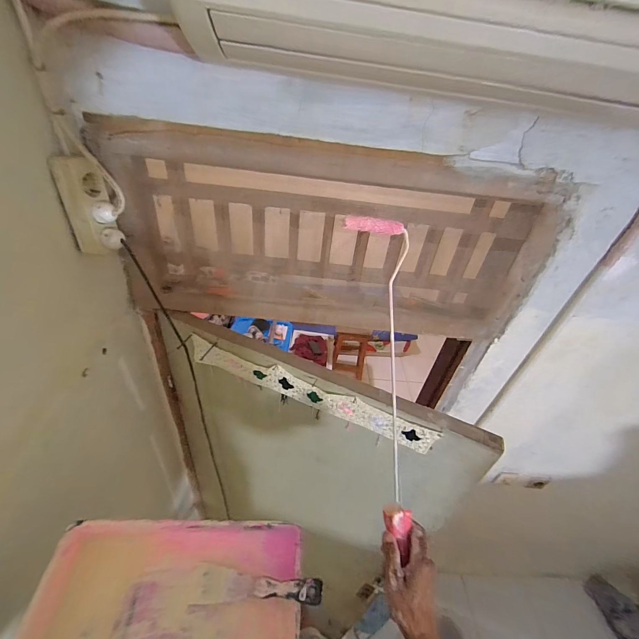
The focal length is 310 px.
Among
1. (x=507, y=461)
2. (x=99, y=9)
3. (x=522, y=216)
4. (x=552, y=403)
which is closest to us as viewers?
(x=99, y=9)

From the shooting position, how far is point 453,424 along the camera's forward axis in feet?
1.980

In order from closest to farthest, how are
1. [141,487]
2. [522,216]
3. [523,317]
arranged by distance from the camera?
[522,216]
[523,317]
[141,487]

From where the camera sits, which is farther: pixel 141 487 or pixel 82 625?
pixel 141 487

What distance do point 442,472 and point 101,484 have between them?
0.837 meters

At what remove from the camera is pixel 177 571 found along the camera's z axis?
48.9 centimetres

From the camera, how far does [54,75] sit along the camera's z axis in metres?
0.483

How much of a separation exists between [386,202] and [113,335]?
0.660 metres

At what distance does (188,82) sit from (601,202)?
2.553ft

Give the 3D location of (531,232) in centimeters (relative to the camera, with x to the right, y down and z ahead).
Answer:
(44.1, -18.0, 65.2)

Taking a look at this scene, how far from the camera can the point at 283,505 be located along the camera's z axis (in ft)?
3.640

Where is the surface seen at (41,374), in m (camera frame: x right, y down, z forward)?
(-0.464, 0.092, 0.524)

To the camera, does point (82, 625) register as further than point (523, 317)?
No

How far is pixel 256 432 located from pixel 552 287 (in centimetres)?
87.9

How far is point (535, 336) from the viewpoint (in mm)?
816

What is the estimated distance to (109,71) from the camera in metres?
0.488

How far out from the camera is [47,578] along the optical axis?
1.419 ft

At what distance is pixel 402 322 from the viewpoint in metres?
0.867

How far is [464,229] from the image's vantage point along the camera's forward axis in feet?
2.383

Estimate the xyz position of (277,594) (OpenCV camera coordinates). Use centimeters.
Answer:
(-6.1, 39.7, 45.3)

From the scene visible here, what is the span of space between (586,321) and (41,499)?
52.09 inches

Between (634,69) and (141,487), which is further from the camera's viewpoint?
(141,487)

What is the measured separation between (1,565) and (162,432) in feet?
1.619
